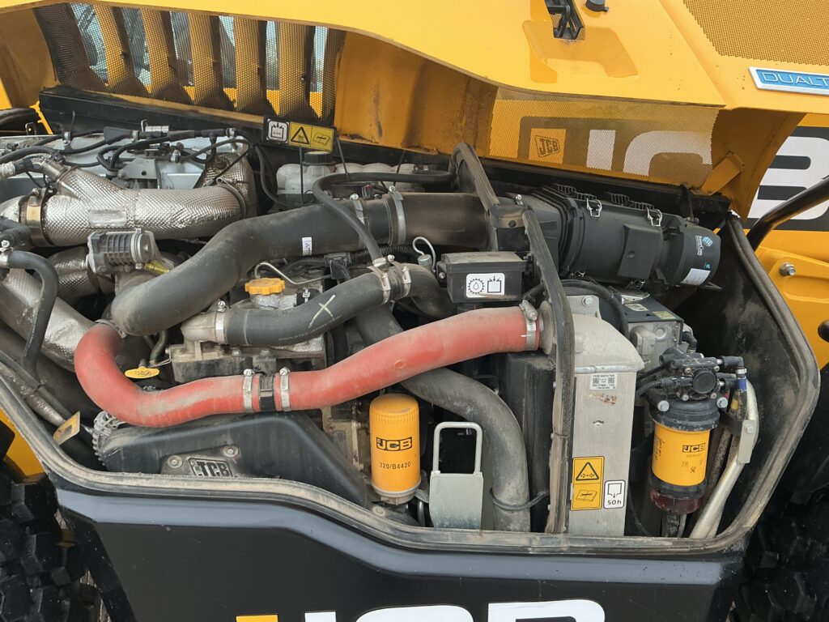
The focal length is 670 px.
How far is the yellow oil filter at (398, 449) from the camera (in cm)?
127.5
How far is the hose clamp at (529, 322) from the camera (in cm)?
107.5
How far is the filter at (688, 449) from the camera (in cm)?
110.0
